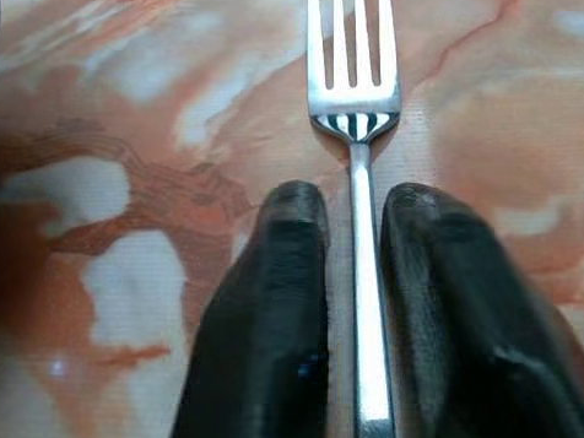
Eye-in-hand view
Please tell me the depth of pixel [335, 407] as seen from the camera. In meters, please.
Looks like 0.083 m.
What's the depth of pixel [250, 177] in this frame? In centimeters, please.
Estimated at 10.7 cm.
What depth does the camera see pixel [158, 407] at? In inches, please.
It's roughly 3.4 in from the lens.
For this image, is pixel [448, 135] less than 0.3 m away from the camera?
yes
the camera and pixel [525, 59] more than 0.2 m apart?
no
